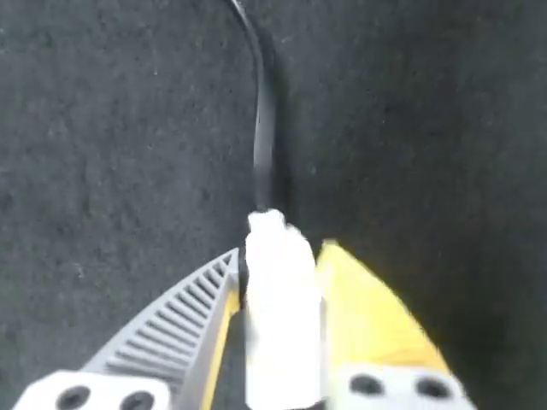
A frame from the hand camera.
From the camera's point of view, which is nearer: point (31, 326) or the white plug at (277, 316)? The white plug at (277, 316).
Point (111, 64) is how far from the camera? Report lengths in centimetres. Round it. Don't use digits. Thirteen centimetres.
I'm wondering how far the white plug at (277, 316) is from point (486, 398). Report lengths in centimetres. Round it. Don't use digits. Ten centimetres.
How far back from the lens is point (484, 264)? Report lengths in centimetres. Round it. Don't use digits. Fifteen centimetres.
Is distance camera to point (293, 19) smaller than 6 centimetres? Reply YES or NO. NO.
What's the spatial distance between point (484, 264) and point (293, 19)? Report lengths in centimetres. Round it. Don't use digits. Eleven centimetres.
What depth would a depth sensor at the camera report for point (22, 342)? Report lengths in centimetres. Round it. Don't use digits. Fourteen centimetres.
